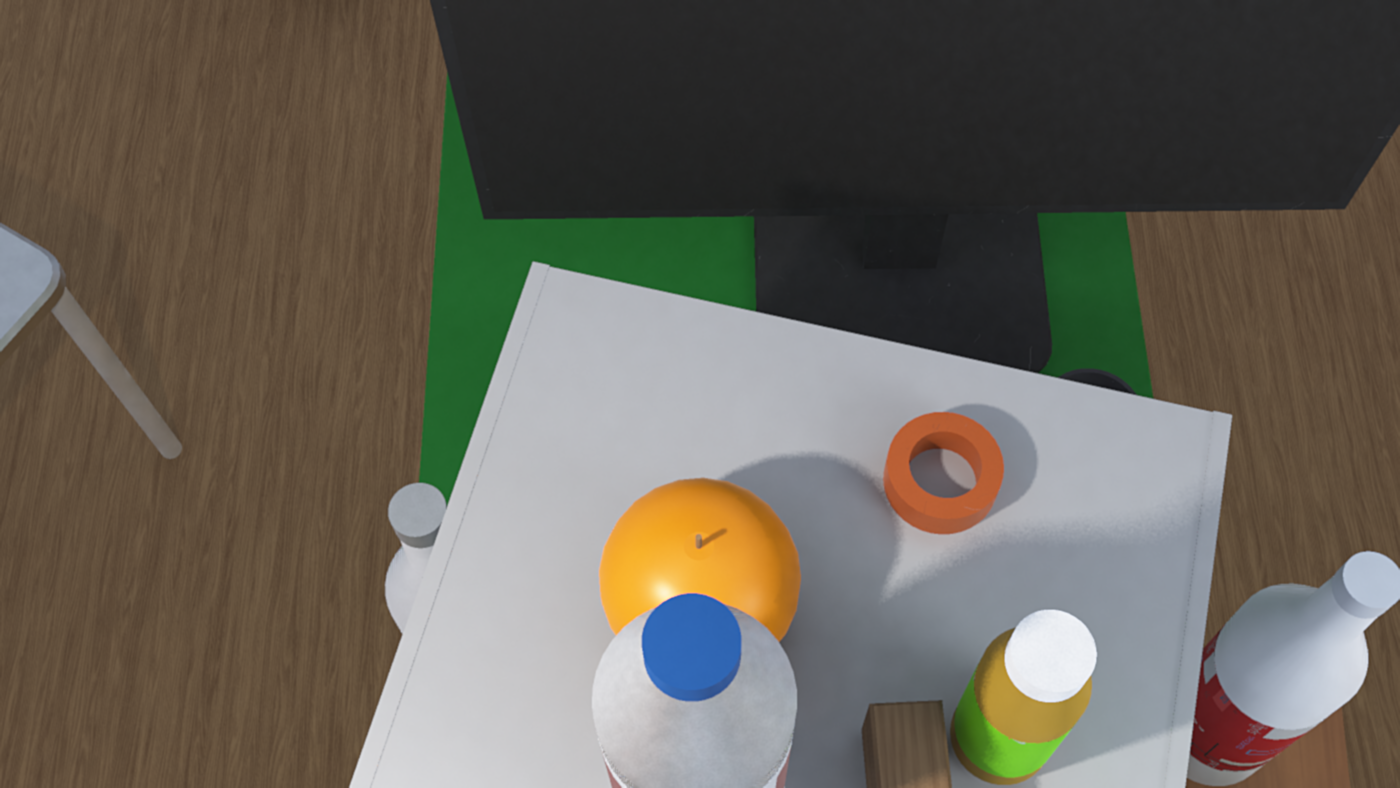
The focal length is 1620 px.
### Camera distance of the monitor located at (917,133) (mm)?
I'd say 1057 mm.

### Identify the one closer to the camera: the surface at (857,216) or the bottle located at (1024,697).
It looks like the bottle located at (1024,697) is nearer.

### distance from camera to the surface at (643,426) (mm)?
That's 742 mm.

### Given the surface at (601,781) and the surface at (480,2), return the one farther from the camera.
I'd go with the surface at (480,2).

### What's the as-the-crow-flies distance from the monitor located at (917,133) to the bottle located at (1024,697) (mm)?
Around 553 mm.

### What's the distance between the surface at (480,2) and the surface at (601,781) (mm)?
My estimate is 477 mm.

